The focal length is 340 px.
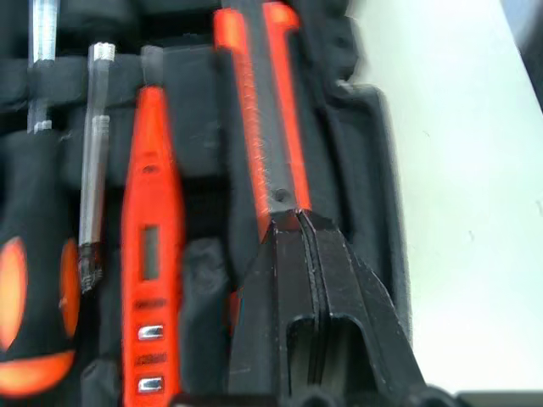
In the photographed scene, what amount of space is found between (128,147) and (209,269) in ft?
0.164

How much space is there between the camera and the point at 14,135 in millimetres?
110

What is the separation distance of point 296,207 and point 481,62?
0.103m

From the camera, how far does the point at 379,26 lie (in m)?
0.142

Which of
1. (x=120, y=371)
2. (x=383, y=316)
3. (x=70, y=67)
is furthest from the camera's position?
(x=70, y=67)

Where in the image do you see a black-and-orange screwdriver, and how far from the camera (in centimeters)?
(26, 280), 9.7 centimeters

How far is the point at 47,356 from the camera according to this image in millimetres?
95

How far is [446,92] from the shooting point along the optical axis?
0.441 ft

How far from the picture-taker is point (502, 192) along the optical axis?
12.5 centimetres

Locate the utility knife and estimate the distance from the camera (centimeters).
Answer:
[262,111], 11.3 centimeters

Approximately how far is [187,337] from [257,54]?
9.6 cm

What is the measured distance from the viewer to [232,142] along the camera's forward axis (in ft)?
0.366

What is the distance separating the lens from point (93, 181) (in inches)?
4.27

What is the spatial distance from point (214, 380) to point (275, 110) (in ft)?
0.281

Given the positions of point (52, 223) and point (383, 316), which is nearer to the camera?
point (383, 316)

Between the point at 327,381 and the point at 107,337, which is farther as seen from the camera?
the point at 107,337

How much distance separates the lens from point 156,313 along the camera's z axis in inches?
3.82

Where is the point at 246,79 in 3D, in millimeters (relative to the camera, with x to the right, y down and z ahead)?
(-9, -43, 116)

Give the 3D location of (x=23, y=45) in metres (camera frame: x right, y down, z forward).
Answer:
(-0.092, -0.058, 0.123)

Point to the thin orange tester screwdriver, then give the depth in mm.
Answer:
[148,213], 104 mm
